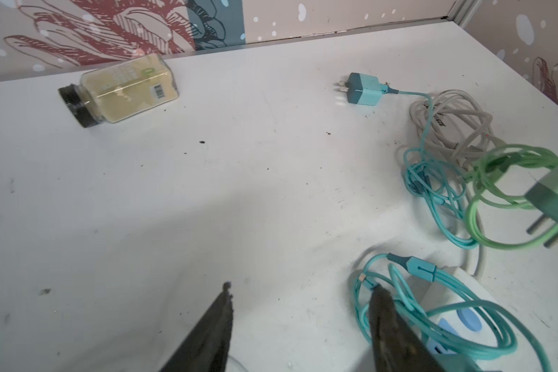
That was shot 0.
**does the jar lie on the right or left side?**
left

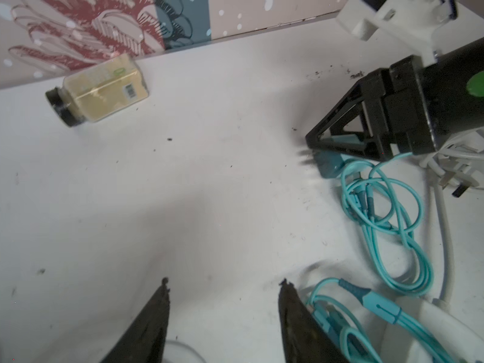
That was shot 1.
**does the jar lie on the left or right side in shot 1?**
left

